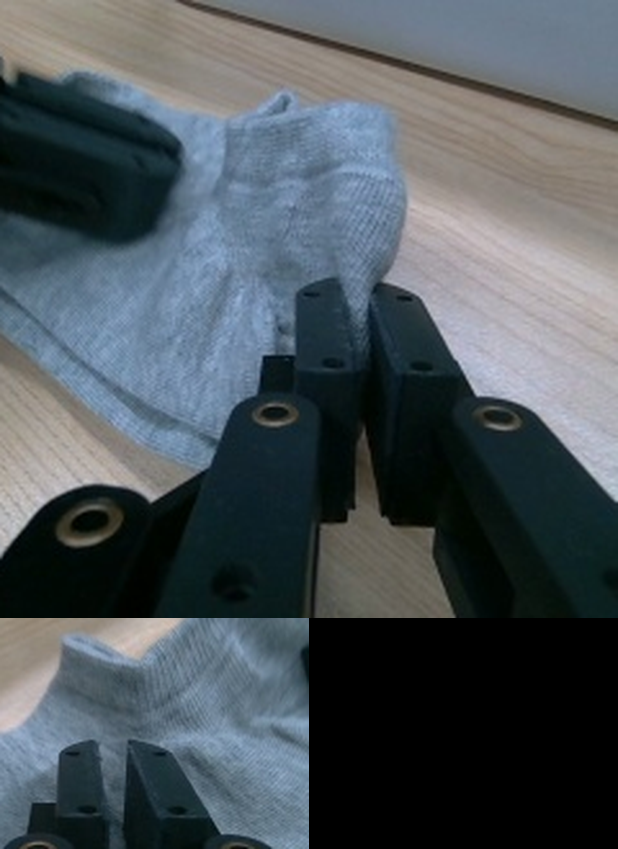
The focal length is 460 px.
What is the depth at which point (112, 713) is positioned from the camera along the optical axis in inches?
4.22

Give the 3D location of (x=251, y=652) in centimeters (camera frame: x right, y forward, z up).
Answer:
(2.2, 11.5, 1.9)

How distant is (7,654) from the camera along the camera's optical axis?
0.467 ft

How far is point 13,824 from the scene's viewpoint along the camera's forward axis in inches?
3.78

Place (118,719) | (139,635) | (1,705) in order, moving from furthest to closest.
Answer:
(139,635) > (1,705) > (118,719)

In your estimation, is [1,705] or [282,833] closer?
[282,833]

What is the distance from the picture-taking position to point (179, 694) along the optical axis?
0.355ft

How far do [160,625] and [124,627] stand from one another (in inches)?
0.51

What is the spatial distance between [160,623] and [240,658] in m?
0.06

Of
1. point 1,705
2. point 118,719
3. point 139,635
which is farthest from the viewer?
point 139,635

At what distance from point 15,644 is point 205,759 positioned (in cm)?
7.6

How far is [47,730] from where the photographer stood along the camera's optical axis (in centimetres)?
10.9

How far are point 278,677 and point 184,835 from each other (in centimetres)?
6.0

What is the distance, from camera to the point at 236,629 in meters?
0.11

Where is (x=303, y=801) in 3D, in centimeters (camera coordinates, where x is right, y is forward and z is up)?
(3.3, 11.2, -1.6)

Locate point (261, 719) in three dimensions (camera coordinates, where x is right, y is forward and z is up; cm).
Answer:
(2.5, 11.7, 0.3)

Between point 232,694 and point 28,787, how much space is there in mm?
53

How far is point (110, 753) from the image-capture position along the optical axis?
4.21 inches

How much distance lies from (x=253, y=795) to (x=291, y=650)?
0.04m

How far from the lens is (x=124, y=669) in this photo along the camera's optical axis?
0.10 m

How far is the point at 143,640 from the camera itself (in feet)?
0.52
